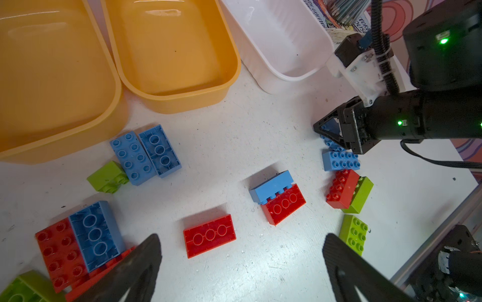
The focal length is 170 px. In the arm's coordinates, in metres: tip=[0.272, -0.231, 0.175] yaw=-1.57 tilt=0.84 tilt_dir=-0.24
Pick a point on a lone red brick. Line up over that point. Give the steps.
Lone red brick: at (209, 235)
Spot straight below the gripper: (212, 226)
Error right in the image: about -0.003 m
Error up in the image: about -0.010 m
Image right, in the arm's axes = (cos(yaw), sin(yaw)) = (cos(-1.57), sin(-1.57)) = (0.001, -1.000)
Image up, in the arm's axes = (-sin(yaw), cos(yaw)) = (1.000, 0.001)
Move = error right * image right + error up * image up = -0.003 * (0.001, -1.000) + (-0.010) * (1.000, 0.001) = (-0.010, 0.003) m
Goal = tip + move = (0.272, -0.231) + (-0.010, 0.003) = (0.262, -0.228) m
Distance to move = sqrt((-0.010)^2 + 0.003^2) = 0.010 m
Already lined up (within 0.02 m)? 0.010 < 0.02, so yes
